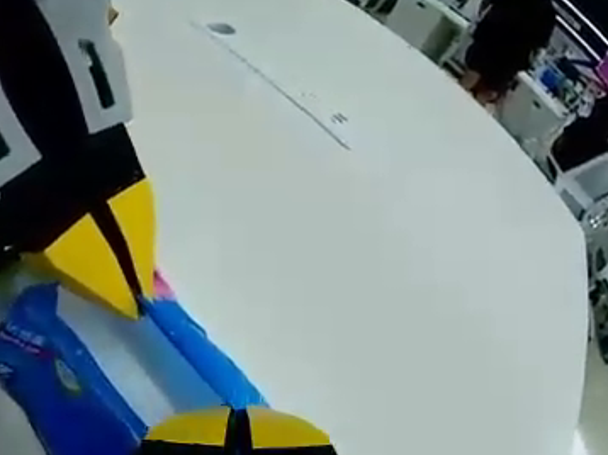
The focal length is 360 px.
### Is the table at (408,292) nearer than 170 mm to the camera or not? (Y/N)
N

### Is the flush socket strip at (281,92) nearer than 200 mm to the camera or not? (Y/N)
N

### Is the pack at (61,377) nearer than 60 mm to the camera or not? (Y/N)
N

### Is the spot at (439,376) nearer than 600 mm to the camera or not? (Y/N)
Y

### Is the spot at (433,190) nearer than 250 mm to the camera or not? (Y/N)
N

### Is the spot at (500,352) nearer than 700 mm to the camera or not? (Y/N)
Y

